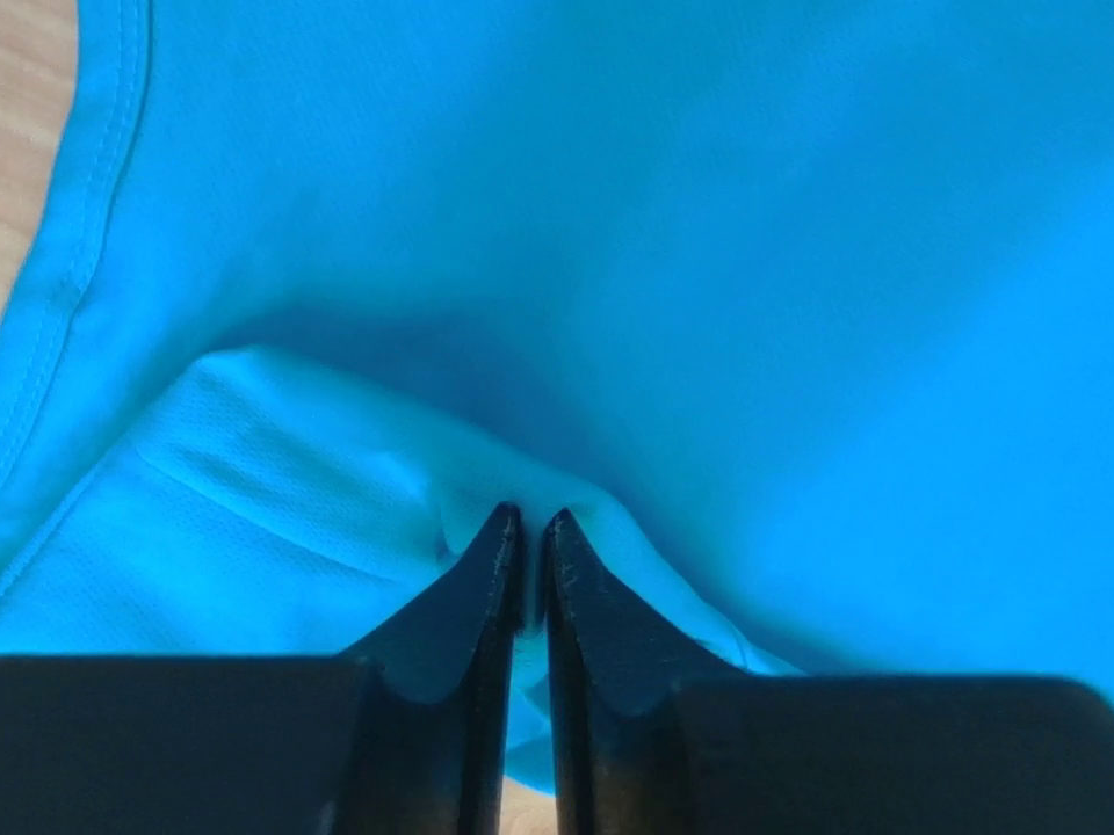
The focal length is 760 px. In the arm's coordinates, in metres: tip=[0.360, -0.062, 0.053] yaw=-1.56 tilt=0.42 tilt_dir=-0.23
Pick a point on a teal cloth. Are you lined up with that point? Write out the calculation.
Teal cloth: pixel (827, 262)
Spot straight below the gripper: (513, 423)
Error right in the picture ≈ 0.073 m
Error up in the picture ≈ 0.039 m
Picture right, in the arm's axes = (cos(yaw), sin(yaw)) = (cos(-1.56), sin(-1.56)) = (0.011, -1.000)
Picture up, in the arm's axes = (-sin(yaw), cos(yaw)) = (1.000, 0.011)
Move = error right · picture right + error up · picture up = 0.073 · (0.011, -1.000) + 0.039 · (1.000, 0.011) = (0.040, -0.073) m
Target = tip + move = (0.360, -0.062) + (0.040, -0.073) = (0.400, -0.135) m
Distance to move = √(0.040² + (-0.073)²) = 0.083 m
Lined up (within 0.02 m)? 0.083 ≥ 0.02, so no
